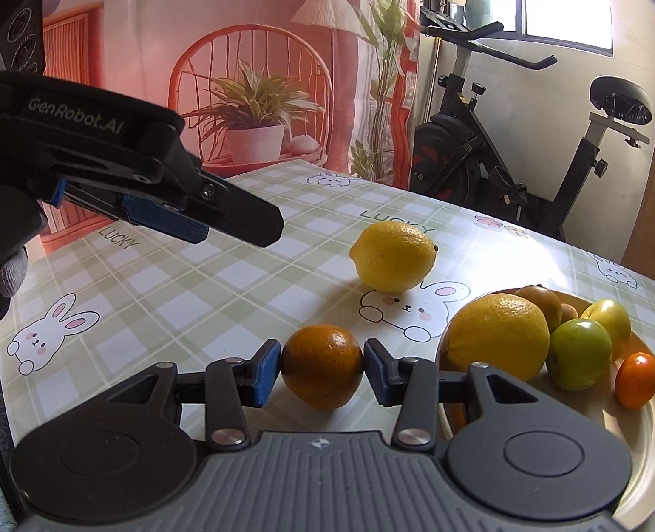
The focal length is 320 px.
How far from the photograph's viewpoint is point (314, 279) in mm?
255

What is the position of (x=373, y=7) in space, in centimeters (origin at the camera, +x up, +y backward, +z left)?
(72.5, -66.8, -13.5)

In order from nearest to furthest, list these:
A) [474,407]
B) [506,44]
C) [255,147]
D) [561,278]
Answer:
[474,407] → [561,278] → [255,147] → [506,44]

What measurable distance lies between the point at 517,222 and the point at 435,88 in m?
0.829

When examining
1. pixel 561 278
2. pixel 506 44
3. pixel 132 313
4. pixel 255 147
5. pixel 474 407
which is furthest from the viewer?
pixel 506 44

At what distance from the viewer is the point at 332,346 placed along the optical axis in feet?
0.417

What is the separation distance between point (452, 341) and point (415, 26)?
111.6 cm

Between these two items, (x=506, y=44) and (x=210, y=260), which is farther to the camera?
(x=506, y=44)

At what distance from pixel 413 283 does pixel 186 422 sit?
17.1 cm

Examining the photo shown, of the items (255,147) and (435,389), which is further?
(255,147)

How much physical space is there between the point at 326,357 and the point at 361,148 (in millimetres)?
880

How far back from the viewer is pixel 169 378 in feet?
0.249

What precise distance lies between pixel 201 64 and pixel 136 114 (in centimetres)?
59.5

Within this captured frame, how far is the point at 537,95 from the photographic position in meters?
0.889

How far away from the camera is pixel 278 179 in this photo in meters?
0.485

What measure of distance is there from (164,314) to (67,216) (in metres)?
0.466

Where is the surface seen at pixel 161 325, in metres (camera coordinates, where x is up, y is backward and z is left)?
(-0.042, -0.201, 0.118)

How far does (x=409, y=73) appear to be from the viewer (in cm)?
93.3

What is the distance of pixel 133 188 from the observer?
79mm

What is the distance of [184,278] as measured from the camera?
0.252m

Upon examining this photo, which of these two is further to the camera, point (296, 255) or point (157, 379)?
point (296, 255)

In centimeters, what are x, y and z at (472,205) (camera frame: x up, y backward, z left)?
(22.1, -105.5, -52.7)

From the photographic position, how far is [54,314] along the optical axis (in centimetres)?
19.7
